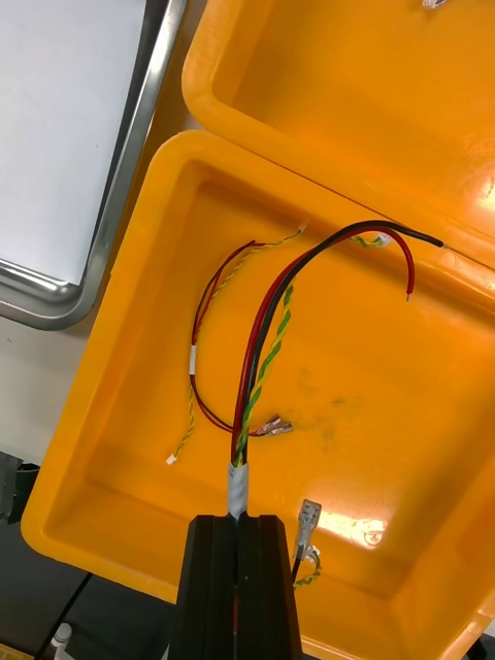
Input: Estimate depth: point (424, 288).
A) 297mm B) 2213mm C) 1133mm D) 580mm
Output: A
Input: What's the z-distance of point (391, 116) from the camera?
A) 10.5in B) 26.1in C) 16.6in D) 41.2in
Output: A
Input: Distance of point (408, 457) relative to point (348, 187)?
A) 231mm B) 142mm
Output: A
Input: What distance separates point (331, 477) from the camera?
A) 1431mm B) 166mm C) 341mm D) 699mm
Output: C
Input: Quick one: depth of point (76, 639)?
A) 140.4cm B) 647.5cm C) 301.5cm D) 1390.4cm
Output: A
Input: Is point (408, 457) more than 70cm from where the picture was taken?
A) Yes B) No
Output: B
